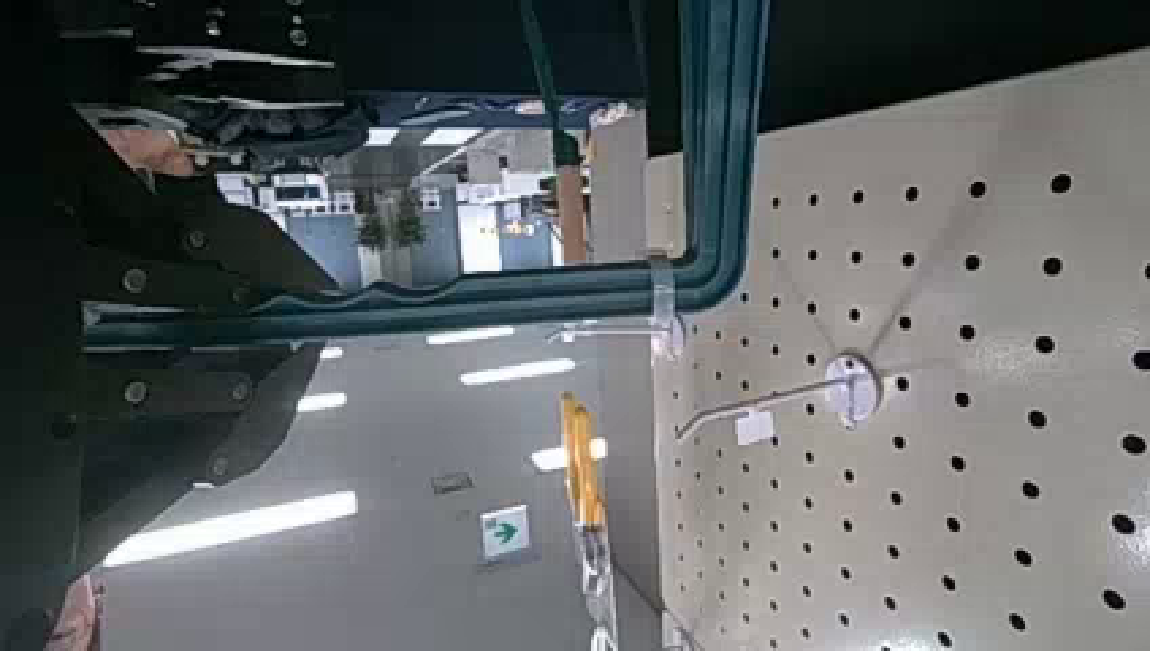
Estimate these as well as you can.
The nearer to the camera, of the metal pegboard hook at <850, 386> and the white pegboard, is the white pegboard.
